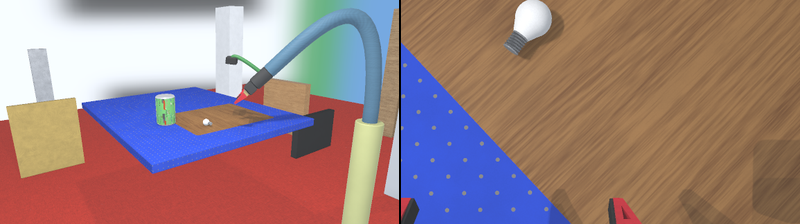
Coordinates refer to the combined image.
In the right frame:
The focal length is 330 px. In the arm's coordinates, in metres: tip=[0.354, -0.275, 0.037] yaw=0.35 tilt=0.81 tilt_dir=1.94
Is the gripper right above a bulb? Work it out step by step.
Bulb: pixel (529, 24)
Going straight down, the gripper lands at: (538, 181)
Offset right in the picture ≈ -0.005 m
Offset up in the picture ≈ 0.102 m
Picture right, in the arm's axes = (cos(yaw), sin(yaw)) = (cos(0.35), sin(0.35)) = (0.939, 0.343)
Picture up, in the arm's axes = (-sin(yaw), cos(yaw)) = (-0.343, 0.939)
Move = offset right · picture right + offset up · picture up = -0.005 · (0.939, 0.343) + 0.102 · (-0.343, 0.939) = (-0.040, 0.094) m
Goal = tip + move = (0.354, -0.275) + (-0.040, 0.094) = (0.314, -0.181) m
Distance to move = √((-0.040)² + 0.094²) = 0.102 m
Lined up (within 0.02 m)? 0.102 ≥ 0.02, so no
